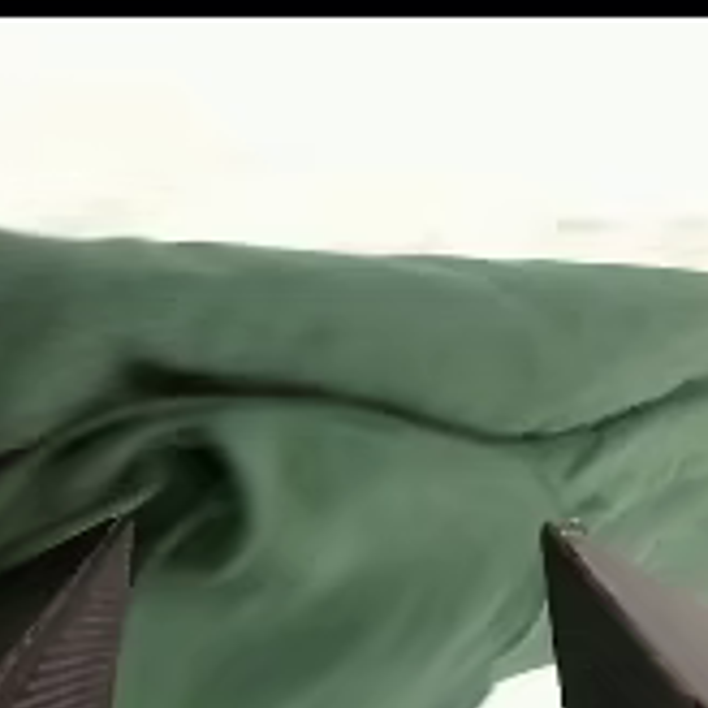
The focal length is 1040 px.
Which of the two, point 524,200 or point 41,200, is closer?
point 41,200

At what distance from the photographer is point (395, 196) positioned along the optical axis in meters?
0.26

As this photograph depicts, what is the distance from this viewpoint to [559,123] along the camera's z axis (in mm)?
294

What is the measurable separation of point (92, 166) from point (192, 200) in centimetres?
2.5

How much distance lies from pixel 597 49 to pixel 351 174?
3.64 inches

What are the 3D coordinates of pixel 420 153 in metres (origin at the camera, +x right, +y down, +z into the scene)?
(0.017, -0.050, 0.262)

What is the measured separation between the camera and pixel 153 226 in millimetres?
216

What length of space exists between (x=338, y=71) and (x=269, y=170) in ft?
0.09

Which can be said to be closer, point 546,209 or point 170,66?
point 170,66

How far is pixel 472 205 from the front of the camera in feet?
0.93

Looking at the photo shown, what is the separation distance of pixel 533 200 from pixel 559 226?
1.7cm

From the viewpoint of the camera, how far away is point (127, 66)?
19.9 centimetres

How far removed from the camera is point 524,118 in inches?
11.16

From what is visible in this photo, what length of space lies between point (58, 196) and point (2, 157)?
14mm

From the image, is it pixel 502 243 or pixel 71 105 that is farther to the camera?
pixel 502 243

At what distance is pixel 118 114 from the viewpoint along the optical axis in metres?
0.20

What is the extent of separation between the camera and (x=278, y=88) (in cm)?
22.5

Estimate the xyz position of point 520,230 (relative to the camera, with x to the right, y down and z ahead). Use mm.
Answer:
(48, -36, 304)

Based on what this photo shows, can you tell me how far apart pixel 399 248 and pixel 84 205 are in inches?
3.67

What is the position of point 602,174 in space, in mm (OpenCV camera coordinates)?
(75, -55, 318)

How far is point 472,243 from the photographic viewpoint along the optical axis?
28.9 centimetres
